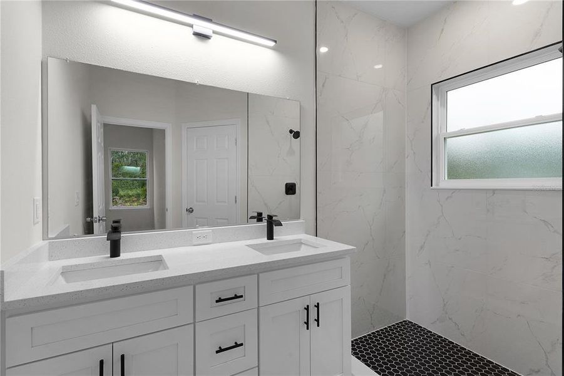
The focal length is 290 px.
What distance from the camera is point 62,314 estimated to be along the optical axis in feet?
3.28

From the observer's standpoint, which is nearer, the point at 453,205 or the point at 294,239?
the point at 294,239

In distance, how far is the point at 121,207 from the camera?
161 centimetres

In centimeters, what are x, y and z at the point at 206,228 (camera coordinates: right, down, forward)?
(-47, 25, 181)

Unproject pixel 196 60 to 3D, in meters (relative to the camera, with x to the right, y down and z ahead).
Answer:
(-0.53, -0.79, 1.80)

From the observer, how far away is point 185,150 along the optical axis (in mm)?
1779

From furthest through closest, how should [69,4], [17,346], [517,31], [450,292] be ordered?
[450,292] → [517,31] → [69,4] → [17,346]

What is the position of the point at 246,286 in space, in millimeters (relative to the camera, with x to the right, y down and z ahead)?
(-164, 461, 1354)

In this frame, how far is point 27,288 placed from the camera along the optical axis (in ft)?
3.33

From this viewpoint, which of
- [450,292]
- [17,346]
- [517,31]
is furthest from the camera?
[450,292]

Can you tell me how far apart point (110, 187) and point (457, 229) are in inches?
97.1

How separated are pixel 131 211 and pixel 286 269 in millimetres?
927

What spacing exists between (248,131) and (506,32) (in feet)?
6.26

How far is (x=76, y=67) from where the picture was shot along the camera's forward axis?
1496mm

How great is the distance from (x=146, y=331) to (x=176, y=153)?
1.00 metres

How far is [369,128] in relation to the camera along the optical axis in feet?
8.07

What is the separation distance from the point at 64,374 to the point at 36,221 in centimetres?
70

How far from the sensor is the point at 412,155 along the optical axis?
104 inches

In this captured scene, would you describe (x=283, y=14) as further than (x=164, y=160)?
Yes

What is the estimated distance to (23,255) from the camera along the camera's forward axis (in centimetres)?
114

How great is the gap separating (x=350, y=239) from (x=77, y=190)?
1.88 meters

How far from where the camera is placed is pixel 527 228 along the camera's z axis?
1898 mm

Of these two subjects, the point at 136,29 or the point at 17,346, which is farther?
the point at 136,29
